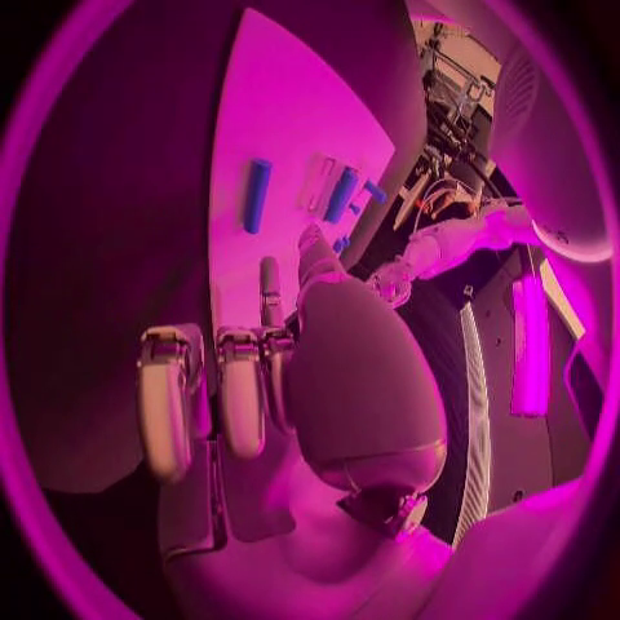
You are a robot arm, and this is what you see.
How far is the board seen at <284, 115> from me, looking through this camera?
A. 3.9 inches
B. 2.5 inches
C. 6.3 inches
A. 3.9 inches

How far is the blue bar seen at <257, 194> from me, looking through this camera?
A. 4.6 inches
B. 6.6 inches
C. 9.5 inches
A. 4.6 inches

How far is the surface at <287, 274> from me, looking through this camera?
A. 34.4 inches
B. 19.7 inches
C. 11.2 inches
D. 6.4 inches
C. 11.2 inches

How far is the surface at <415, 268> from me, looking through this camera?
A. 9.8 inches
B. 15.2 inches
C. 23.6 inches
B. 15.2 inches

How far is the surface at <419, 252> from me, looking through this camera?
A. 15.0 inches
B. 22.2 inches
C. 10.1 inches
A. 15.0 inches

How far is the surface at <167, 301> from me, looking through this camera?
A. 4.9 inches
B. 2.4 inches
C. 0.6 inches
D. 1.2 inches
A. 4.9 inches

